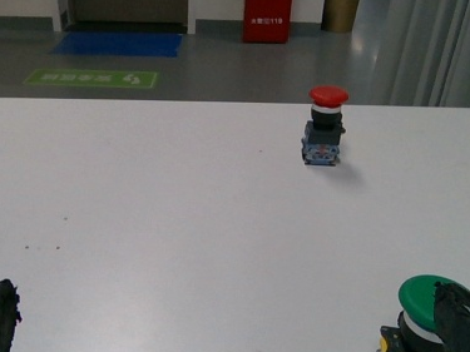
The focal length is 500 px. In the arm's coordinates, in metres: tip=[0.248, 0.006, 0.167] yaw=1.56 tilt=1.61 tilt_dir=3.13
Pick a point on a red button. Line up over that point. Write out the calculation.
Red button: at (325, 122)
Spot straight below the gripper: below the image
Gap right in the image ≈ 0.132 m
Gap up in the image ≈ 0.383 m
Image right, in the arm's axes = (cos(yaw), sin(yaw)) = (cos(1.56), sin(1.56)) = (0.011, 1.000)
Image up, in the arm's axes = (-sin(yaw), cos(yaw)) = (-1.000, 0.011)
Move = gap right × image right + gap up × image up = 0.132 × (0.011, 1.000) + 0.383 × (-1.000, 0.011) = (-0.382, 0.136) m
New position = tip + move = (0.248, 0.006) + (-0.382, 0.136) = (-0.134, 0.142) m
Length of the move = √((-0.382)² + 0.136²) = 0.405 m
Lined up already (within 0.02 m)? 0.405 ≥ 0.02, so no
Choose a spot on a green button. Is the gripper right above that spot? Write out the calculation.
Green button: at (420, 348)
Spot straight below the gripper: below the image
Gap right in the image ≈ 0.108 m
Gap up in the image ≈ 0.101 m
Image right, in the arm's axes = (cos(yaw), sin(yaw)) = (cos(1.56), sin(1.56)) = (0.011, 1.000)
Image up, in the arm's axes = (-sin(yaw), cos(yaw)) = (-1.000, 0.011)
Move = gap right × image right + gap up × image up = 0.108 × (0.011, 1.000) + 0.101 × (-1.000, 0.011) = (-0.100, 0.109) m
New position = tip + move = (0.248, 0.006) + (-0.100, 0.109) = (0.148, 0.115) m
Length of the move = √((-0.100)² + 0.109²) = 0.148 m
Lined up (within 0.02 m)? 0.148 ≥ 0.02, so no
